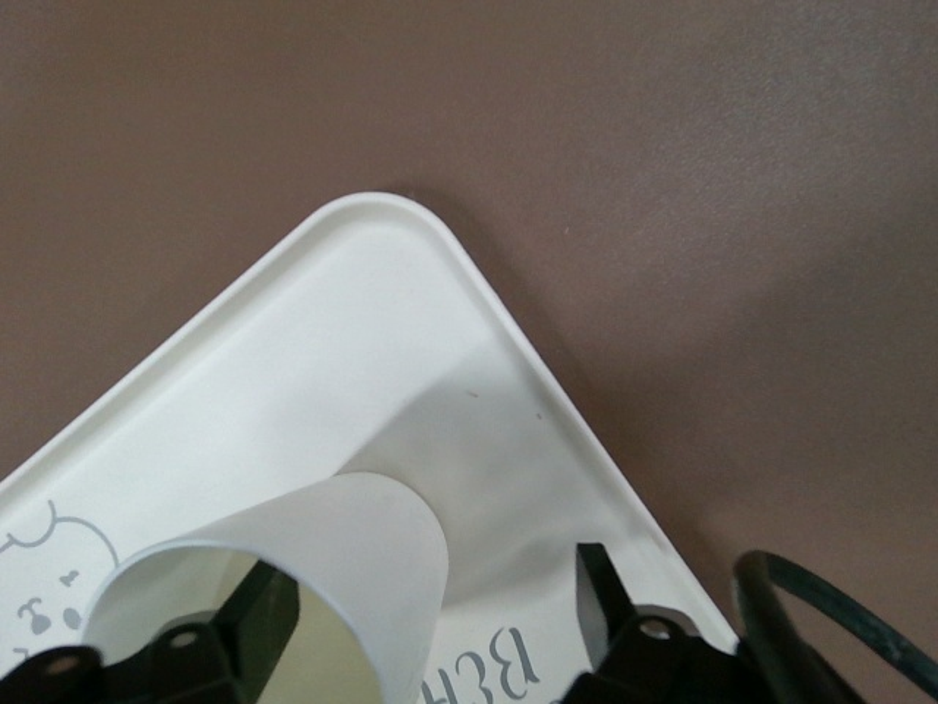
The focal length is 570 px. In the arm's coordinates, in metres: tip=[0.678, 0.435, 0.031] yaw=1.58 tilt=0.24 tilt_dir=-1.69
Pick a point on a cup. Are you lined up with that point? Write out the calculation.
Cup: at (317, 565)
Where the gripper would land: (435, 560)
Error right in the image ≈ -0.014 m
Error up in the image ≈ 0.016 m
Image right, in the arm's axes = (cos(yaw), sin(yaw)) = (cos(1.58), sin(1.58)) = (-0.009, 1.000)
Image up, in the arm's axes = (-sin(yaw), cos(yaw)) = (-1.000, -0.009)
Move = error right * image right + error up * image up = -0.014 * (-0.009, 1.000) + 0.016 * (-1.000, -0.009) = (-0.016, -0.014) m
New position = tip + move = (0.678, 0.435) + (-0.016, -0.014) = (0.662, 0.421) m
Length of the move = sqrt((-0.016)^2 + (-0.014)^2) = 0.021 m
Lined up (within 0.02 m)? 0.021 >= 0.02, so no
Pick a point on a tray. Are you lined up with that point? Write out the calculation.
Tray: at (339, 339)
Where the gripper would land: (435, 560)
Error right in the image ≈ -0.041 m
Error up in the image ≈ 0.062 m
Image right, in the arm's axes = (cos(yaw), sin(yaw)) = (cos(1.58), sin(1.58)) = (-0.009, 1.000)
Image up, in the arm's axes = (-sin(yaw), cos(yaw)) = (-1.000, -0.009)
Move = error right * image right + error up * image up = -0.041 * (-0.009, 1.000) + 0.062 * (-1.000, -0.009) = (-0.062, -0.042) m
New position = tip + move = (0.678, 0.435) + (-0.062, -0.042) = (0.616, 0.393) m
Length of the move = sqrt((-0.062)^2 + (-0.042)^2) = 0.075 m
Lined up (within 0.02 m)? 0.075 >= 0.02, so no
